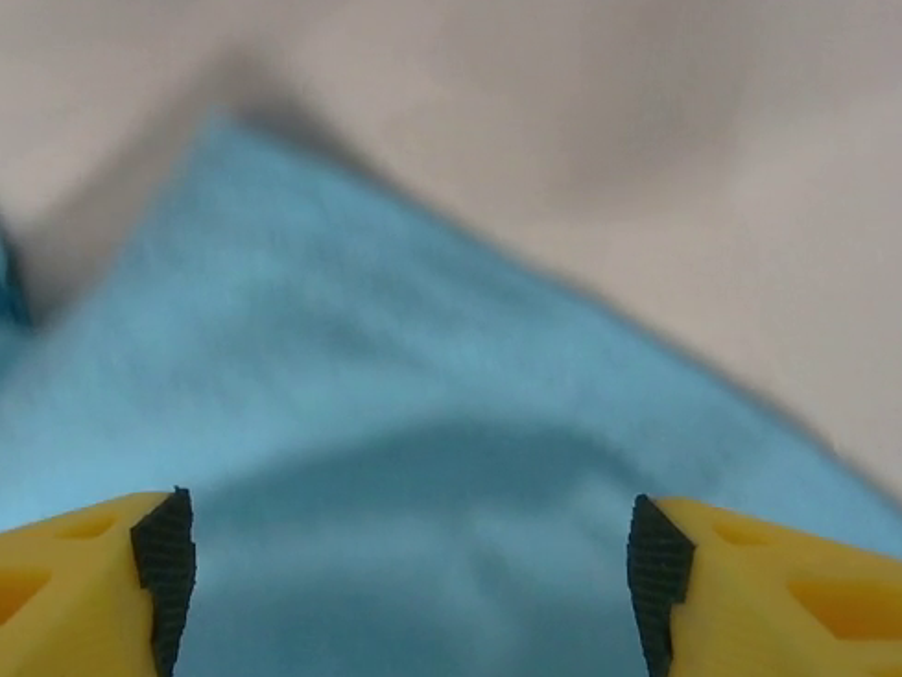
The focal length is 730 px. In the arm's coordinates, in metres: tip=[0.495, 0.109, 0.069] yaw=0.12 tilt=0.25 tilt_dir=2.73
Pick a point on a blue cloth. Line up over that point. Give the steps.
Blue cloth: pixel (412, 432)
Spot straight below the gripper: (467, 359)
Offset right in the picture ≈ -0.011 m
Offset up in the picture ≈ -0.019 m
Picture right, in the arm's axes = (cos(yaw), sin(yaw)) = (cos(0.12), sin(0.12)) = (0.993, 0.120)
Picture up, in the arm's axes = (-sin(yaw), cos(yaw)) = (-0.120, 0.993)
Move = offset right × picture right + offset up × picture up = -0.011 × (0.993, 0.120) + (-0.019) × (-0.120, 0.993) = (-0.009, -0.020) m
Goal = tip + move = (0.495, 0.109) + (-0.009, -0.020) = (0.486, 0.089) m
Length of the move = √((-0.009)² + (-0.020)²) = 0.022 m
Lined up before moving (within 0.02 m)? 0.022 ≥ 0.02, so no
